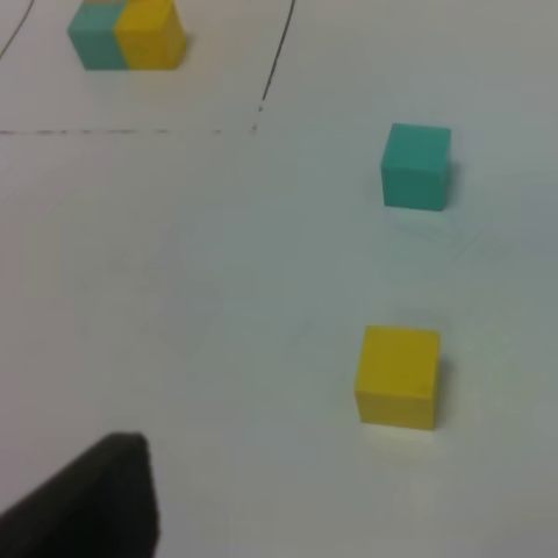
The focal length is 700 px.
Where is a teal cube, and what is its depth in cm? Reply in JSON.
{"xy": [417, 166], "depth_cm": 40.5}
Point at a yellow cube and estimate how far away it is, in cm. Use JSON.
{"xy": [398, 374], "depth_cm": 32.0}
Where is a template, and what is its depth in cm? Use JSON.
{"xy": [126, 33], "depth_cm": 50.7}
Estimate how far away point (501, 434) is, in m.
0.34
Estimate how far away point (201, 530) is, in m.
0.32
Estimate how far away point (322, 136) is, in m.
0.48
